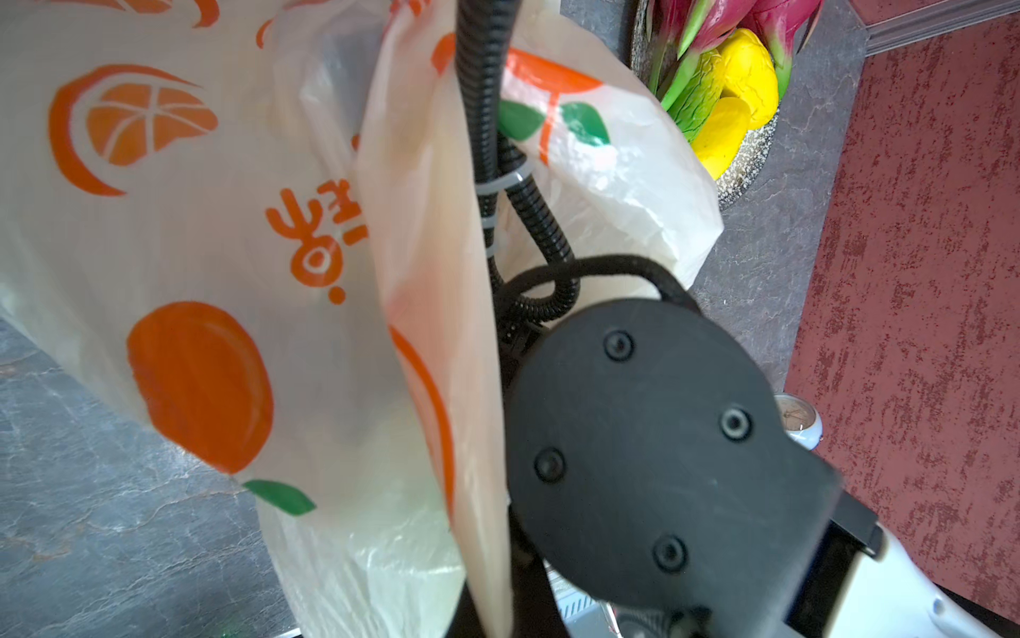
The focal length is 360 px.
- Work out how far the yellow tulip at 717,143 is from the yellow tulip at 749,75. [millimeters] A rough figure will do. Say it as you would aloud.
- eighty-nine millimetres
